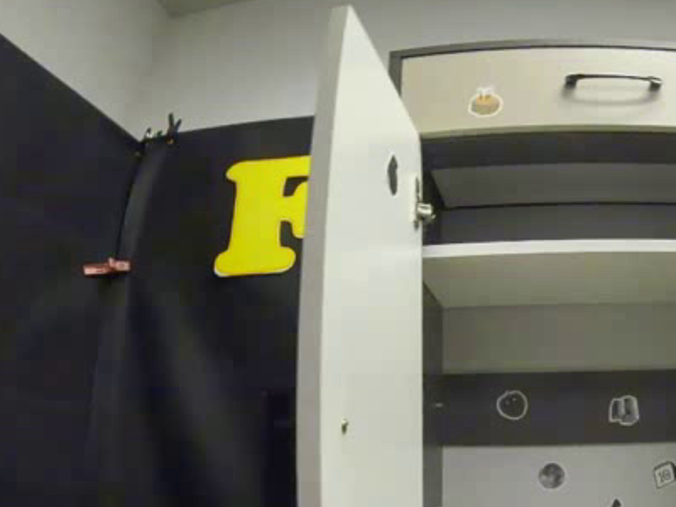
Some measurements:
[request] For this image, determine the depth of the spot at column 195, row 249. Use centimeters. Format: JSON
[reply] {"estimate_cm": 119.2}
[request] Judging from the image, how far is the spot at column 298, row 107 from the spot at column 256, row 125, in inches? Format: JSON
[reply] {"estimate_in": 11.0}
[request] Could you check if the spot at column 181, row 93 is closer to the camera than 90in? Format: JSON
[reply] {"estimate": true}
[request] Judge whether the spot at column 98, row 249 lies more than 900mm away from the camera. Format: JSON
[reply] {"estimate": true}
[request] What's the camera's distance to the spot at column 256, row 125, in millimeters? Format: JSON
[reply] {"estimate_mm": 1324}
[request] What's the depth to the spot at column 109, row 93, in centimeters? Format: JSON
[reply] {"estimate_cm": 168.2}
